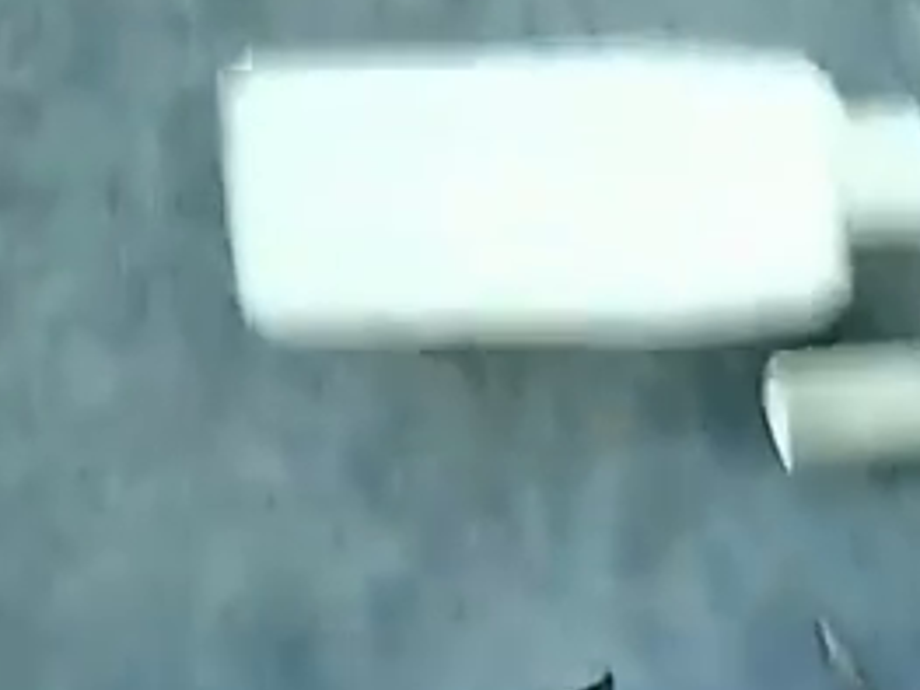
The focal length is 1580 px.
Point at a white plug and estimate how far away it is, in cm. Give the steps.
Location: (564, 194)
Edges: (580, 47), (580, 341)
Span in the image = 341 - 47 = 294 px
True span ≈ 2.2 cm
Distance = focal length * true span / span in the image = 1580 * 2.2 / 294 = 11.8 cm
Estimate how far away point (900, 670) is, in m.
0.146
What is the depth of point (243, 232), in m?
0.120
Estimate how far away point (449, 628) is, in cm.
15.3
